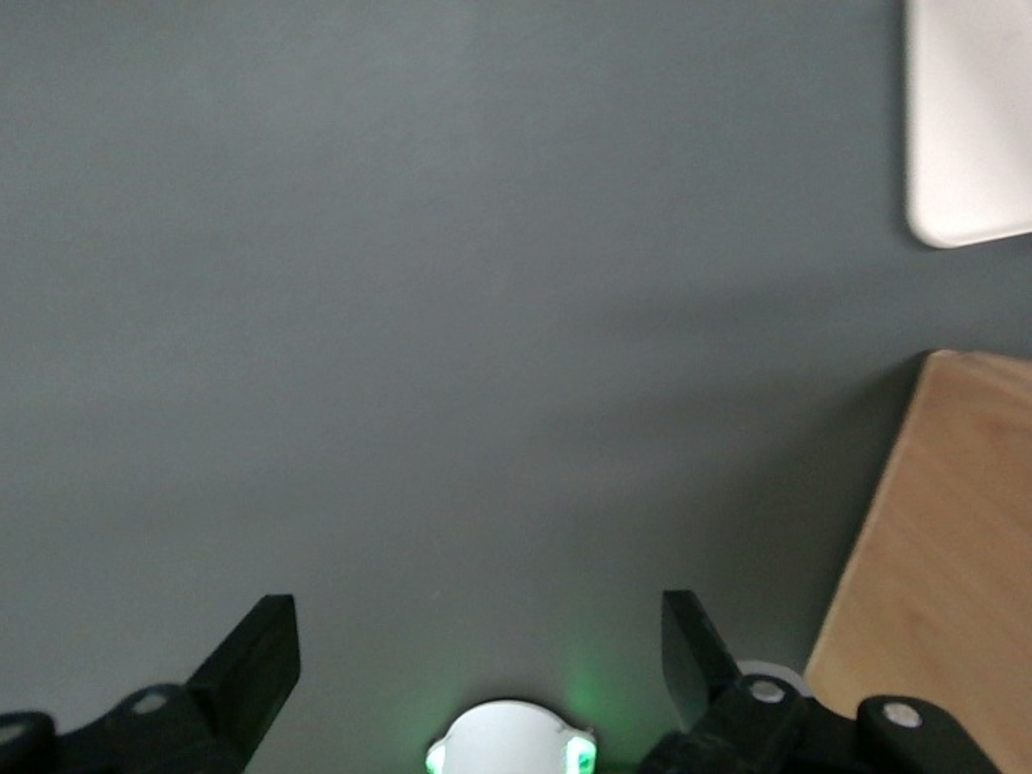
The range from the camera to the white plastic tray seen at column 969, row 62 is 43.4 centimeters.
